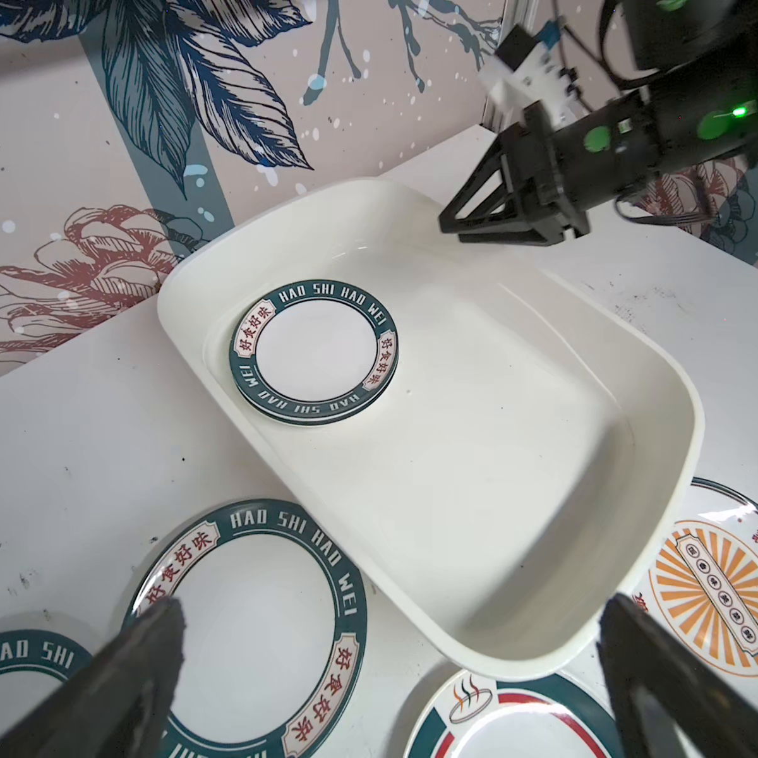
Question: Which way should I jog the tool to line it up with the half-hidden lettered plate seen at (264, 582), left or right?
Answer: left

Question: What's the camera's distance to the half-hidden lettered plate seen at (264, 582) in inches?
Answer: 13.7

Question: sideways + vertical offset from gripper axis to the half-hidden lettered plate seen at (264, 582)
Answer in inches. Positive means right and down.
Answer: (-3.9, 8.4)

